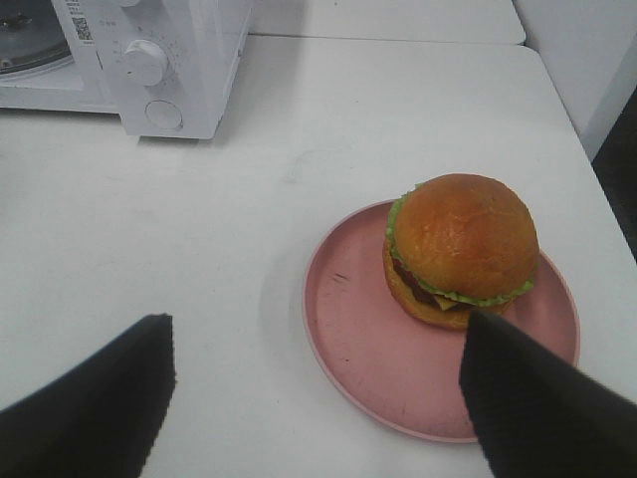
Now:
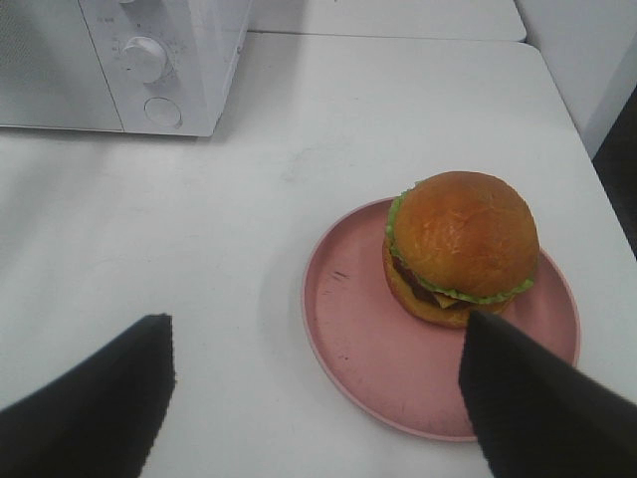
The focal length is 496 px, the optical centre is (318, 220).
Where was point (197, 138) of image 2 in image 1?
[198, 141]
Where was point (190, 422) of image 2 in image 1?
[191, 424]
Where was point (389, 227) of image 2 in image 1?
[389, 229]
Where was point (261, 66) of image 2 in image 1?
[261, 68]
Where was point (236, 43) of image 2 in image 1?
[237, 46]
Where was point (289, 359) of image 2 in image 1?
[289, 361]
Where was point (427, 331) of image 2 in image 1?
[427, 332]
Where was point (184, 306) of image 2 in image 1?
[184, 308]
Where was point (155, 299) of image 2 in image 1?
[156, 301]
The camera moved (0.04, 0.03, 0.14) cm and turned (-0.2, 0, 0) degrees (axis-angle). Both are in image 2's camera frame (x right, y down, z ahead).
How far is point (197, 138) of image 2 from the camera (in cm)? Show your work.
Same point in image 1: (198, 141)
Lens distortion: small
Without the rotation = (198, 141) rotated by (0.2, 0, 0) degrees = (198, 139)
Disparity in x = 198 - 197 = 1 px, too small to triangulate
Depth ≈ 52.7 cm
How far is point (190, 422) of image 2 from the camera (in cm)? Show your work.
Same point in image 1: (191, 424)
Lens distortion: small
Without the rotation = (191, 424) rotated by (0.2, 0, 0) degrees = (191, 422)
Disparity in x = 191 - 190 = 1 px, too small to triangulate
Depth ≈ 33.6 cm
